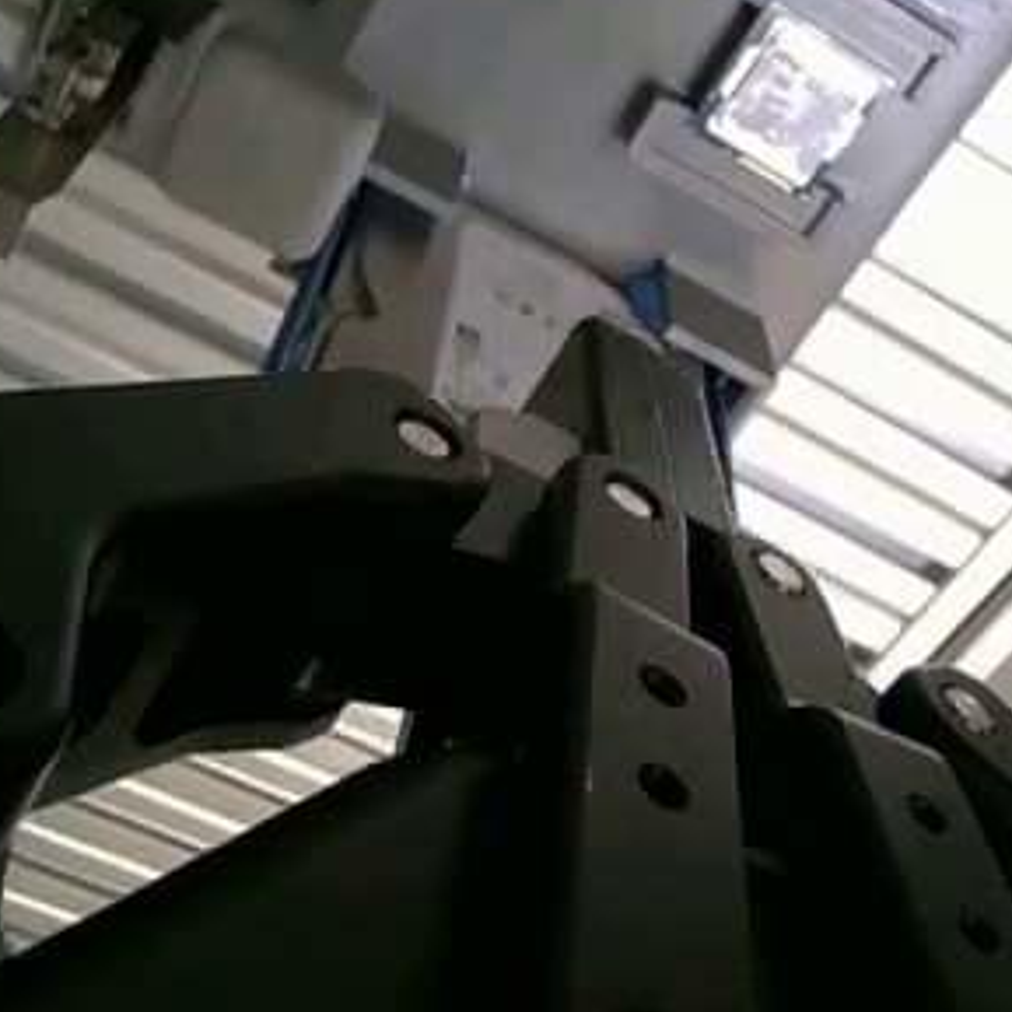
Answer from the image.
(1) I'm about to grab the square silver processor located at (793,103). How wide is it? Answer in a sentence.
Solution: Measured across, the square silver processor located at (793,103) comes to 1.4 inches.
